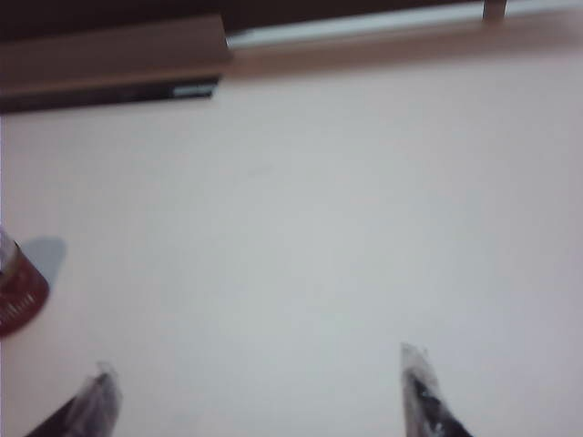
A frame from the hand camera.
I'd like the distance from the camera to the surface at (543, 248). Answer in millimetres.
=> 251 mm.
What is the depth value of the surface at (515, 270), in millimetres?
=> 243 mm.
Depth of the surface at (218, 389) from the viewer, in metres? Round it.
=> 0.22 m.
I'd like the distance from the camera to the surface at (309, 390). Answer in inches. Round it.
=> 8 in.
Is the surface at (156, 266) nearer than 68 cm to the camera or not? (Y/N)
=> Y.
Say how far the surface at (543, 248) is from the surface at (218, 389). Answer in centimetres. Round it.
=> 21 cm.
